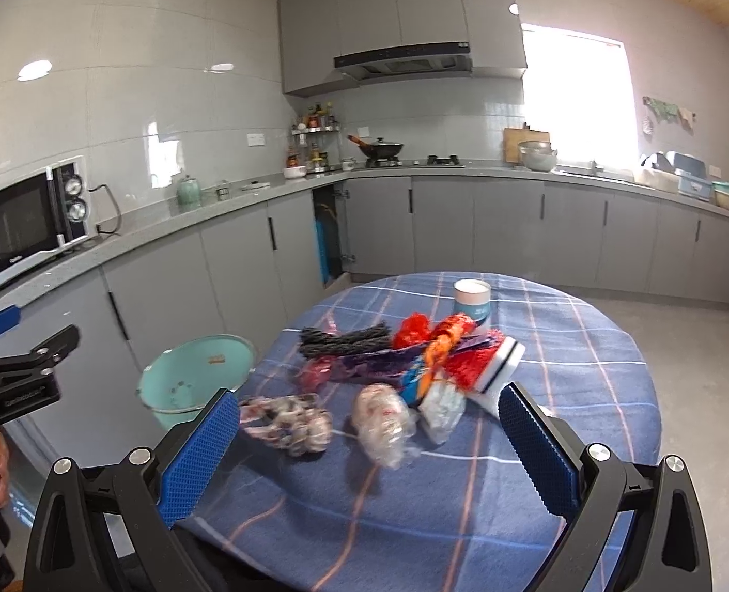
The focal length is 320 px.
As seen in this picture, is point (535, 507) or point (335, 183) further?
point (335, 183)

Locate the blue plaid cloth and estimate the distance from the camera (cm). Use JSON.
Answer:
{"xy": [421, 517], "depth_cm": 21.8}

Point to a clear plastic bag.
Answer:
(383, 422)

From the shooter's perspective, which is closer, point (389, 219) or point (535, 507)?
point (535, 507)

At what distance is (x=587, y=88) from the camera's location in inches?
62.61

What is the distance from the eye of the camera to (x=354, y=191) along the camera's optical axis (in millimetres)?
2028

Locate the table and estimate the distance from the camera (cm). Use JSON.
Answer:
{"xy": [594, 373], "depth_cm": 35.1}

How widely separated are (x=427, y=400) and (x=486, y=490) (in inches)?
4.58

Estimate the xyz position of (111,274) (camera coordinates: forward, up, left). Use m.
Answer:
(0.676, 0.061, 0.697)

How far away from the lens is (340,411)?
35.5 cm

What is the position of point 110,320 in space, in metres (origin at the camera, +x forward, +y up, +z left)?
(0.678, -0.067, 0.707)

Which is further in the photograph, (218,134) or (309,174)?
(309,174)

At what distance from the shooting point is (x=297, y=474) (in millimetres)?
272

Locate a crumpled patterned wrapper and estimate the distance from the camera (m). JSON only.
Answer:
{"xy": [287, 422], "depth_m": 0.295}

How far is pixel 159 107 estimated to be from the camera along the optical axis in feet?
3.88

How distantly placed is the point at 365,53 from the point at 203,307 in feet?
6.09

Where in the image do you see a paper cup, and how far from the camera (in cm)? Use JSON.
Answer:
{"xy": [471, 298], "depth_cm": 44.0}

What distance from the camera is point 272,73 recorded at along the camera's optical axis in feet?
6.33

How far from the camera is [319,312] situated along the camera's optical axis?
590 millimetres

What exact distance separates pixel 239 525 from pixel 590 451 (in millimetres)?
299

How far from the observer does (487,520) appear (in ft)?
0.66

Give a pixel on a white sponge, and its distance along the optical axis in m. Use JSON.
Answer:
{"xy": [499, 373], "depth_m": 0.313}

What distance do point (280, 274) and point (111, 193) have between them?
93.4cm
